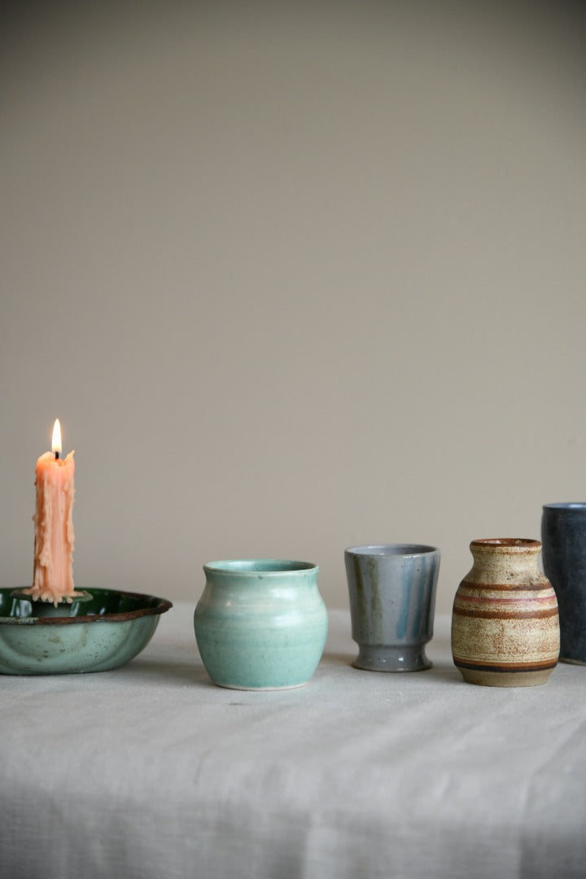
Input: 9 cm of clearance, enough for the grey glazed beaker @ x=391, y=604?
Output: yes
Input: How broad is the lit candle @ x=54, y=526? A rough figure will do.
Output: roughly 2 cm
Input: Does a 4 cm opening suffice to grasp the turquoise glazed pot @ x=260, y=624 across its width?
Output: no
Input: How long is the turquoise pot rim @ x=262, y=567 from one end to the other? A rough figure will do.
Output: 7 cm, roughly.
